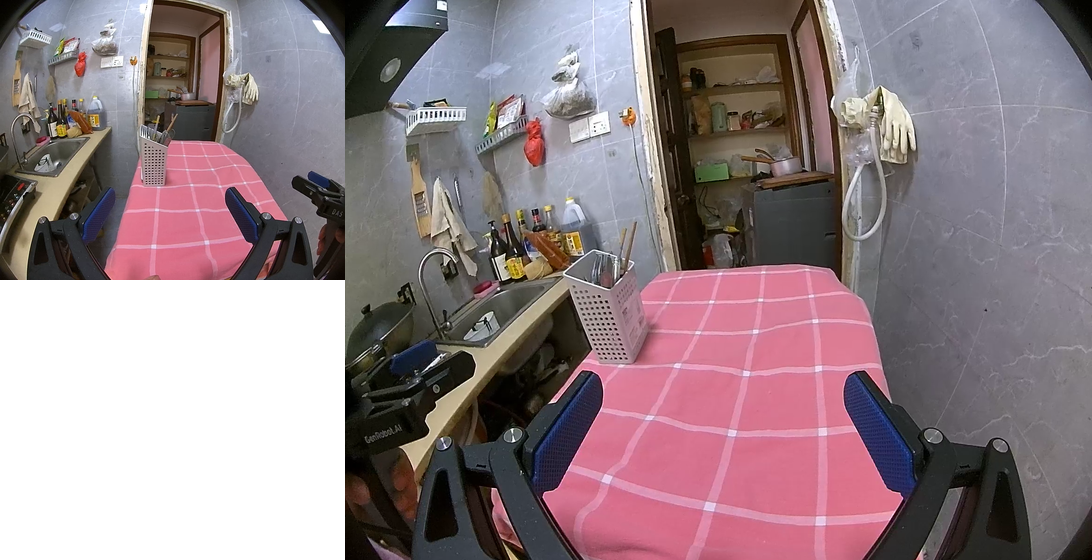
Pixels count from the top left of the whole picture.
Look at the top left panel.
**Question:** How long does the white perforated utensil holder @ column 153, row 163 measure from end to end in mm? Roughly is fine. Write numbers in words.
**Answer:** one hundred eighty-seven millimetres

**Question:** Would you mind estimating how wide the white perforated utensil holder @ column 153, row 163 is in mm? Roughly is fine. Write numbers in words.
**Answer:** seventy-four millimetres

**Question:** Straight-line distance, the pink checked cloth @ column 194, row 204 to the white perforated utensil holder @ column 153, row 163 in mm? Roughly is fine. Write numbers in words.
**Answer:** one hundred sixty-one millimetres

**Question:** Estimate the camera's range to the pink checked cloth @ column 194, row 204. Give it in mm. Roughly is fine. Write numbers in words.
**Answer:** three hundred thirty-three millimetres

